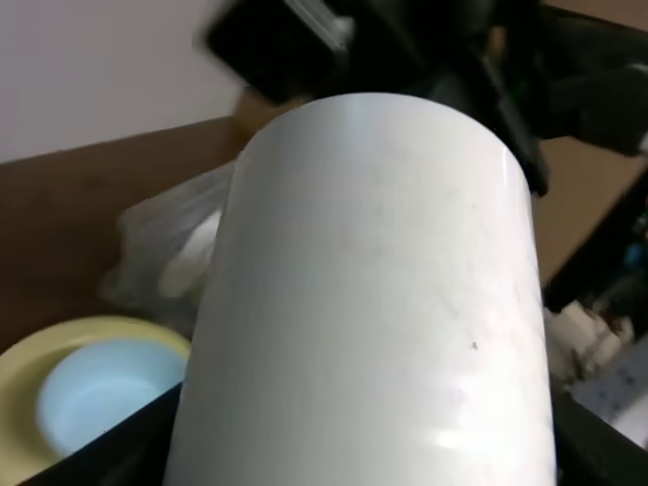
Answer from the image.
Which way across the photo must the white bowl at column 116, row 373 be dragged so that it reaches the yellow plate at column 6, row 452? Answer right or left. Left.
is the white bowl at column 116, row 373 down or up from the yellow plate at column 6, row 452 in the frame Up.
